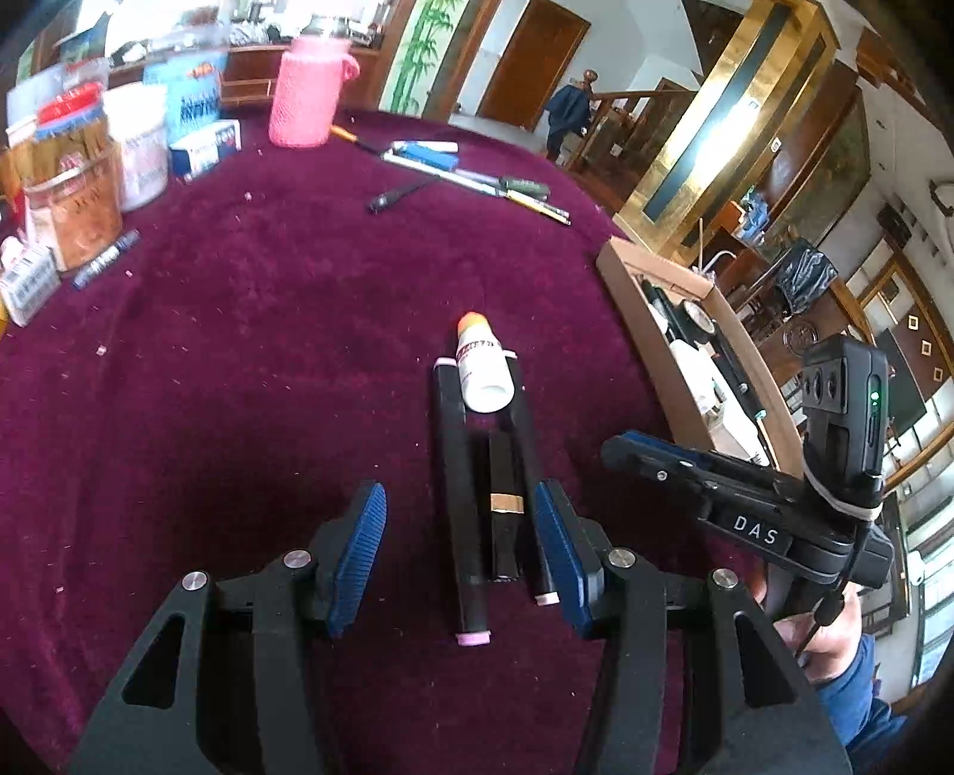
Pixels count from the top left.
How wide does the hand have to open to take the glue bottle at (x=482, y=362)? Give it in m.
Around 0.026 m across.
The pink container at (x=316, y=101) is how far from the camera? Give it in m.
I'd estimate 0.290 m.
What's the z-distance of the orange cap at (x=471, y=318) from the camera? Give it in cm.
Looks like 22.6 cm.
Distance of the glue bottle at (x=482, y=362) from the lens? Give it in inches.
I'd say 7.6 in.
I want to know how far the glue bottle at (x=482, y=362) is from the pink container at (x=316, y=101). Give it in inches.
They're about 14.3 in apart.
